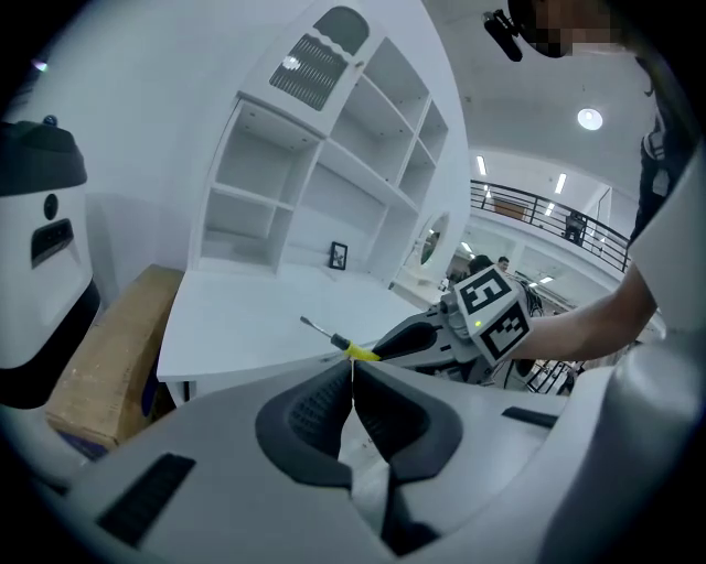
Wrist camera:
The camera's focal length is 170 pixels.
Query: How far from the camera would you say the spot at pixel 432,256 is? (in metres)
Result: about 1.892 m
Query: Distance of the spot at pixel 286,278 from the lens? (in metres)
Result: about 0.619 m
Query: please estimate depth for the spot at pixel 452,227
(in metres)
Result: about 1.911 m
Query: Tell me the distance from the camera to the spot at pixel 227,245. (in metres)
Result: about 0.595 m
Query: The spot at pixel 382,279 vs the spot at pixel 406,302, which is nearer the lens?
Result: the spot at pixel 406,302
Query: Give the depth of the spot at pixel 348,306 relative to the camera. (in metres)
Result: about 0.590 m
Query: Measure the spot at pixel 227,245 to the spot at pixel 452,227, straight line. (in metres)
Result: about 2.312 m
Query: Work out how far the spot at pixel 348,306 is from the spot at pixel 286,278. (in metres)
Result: about 0.261 m
